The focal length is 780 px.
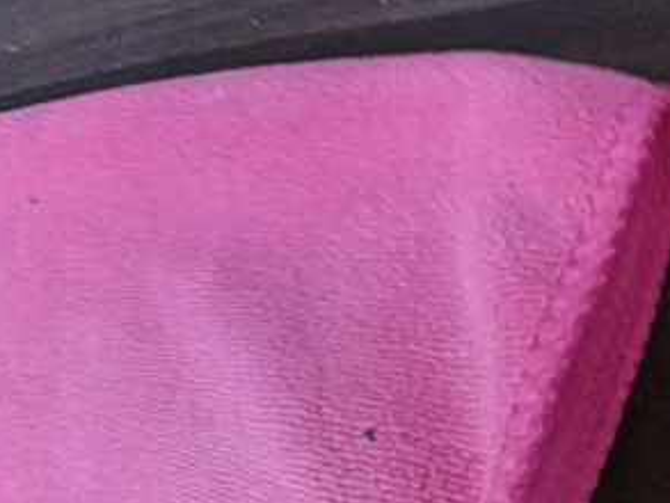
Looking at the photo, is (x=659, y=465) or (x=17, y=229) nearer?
(x=659, y=465)

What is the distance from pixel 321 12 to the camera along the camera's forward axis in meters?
0.159

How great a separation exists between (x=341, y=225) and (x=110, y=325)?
0.062 m

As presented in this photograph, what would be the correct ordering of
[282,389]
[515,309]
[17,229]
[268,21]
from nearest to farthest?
[515,309]
[282,389]
[268,21]
[17,229]

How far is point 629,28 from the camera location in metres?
0.130

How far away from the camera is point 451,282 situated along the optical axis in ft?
0.424

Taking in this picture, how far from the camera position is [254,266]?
0.151 m

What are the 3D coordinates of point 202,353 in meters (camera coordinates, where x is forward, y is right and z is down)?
(0.155, -0.027, 0.020)

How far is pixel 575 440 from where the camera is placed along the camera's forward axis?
0.350 ft

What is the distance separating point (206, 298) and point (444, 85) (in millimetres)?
63

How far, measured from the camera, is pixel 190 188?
0.533 feet

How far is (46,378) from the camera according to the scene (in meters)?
0.181

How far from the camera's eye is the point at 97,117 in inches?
7.15

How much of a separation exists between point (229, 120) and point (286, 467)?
0.235ft

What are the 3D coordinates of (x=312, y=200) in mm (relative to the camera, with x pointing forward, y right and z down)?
(147, -4, -10)

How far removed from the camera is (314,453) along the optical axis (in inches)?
5.45

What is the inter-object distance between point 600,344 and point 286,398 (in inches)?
2.38

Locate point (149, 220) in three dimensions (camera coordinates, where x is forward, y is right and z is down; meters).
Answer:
(0.167, -0.041, -0.007)

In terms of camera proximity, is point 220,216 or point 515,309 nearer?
point 515,309

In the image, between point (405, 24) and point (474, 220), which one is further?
point (405, 24)

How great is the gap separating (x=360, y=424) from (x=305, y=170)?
0.161 feet

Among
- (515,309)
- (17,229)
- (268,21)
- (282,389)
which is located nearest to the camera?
(515,309)

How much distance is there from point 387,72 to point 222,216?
0.144 feet
